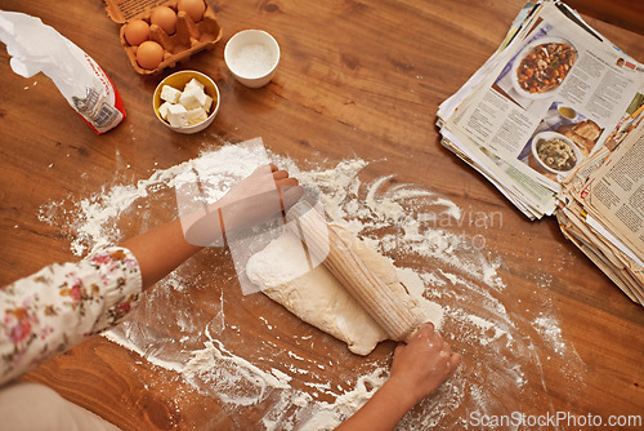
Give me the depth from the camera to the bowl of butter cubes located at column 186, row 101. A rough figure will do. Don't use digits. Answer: eight hundred fifty-three millimetres
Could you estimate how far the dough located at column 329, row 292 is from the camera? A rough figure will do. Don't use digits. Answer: eight hundred forty-nine millimetres
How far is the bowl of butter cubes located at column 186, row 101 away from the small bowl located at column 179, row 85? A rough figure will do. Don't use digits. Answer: forty-nine millimetres
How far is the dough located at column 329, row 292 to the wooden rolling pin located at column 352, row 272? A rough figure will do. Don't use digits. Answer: sixty-three millimetres
